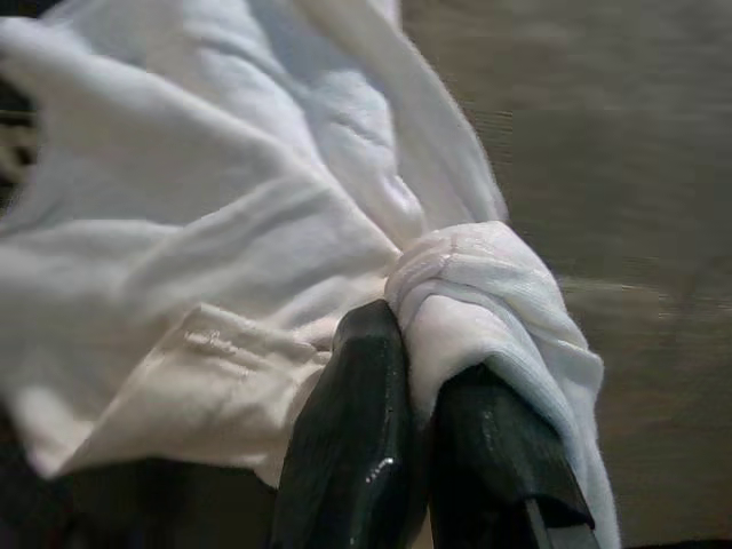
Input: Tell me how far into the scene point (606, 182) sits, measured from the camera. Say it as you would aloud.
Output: one hundred fifty-three millimetres
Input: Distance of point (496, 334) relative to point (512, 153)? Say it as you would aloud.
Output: ninety-three millimetres
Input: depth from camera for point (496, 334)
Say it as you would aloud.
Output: sixty-seven millimetres
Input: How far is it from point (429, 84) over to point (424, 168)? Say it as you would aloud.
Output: twenty-three millimetres
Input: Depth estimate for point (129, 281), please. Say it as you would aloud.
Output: one hundred seven millimetres
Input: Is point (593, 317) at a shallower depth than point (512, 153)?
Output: no
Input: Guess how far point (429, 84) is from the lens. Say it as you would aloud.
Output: one hundred twenty-six millimetres
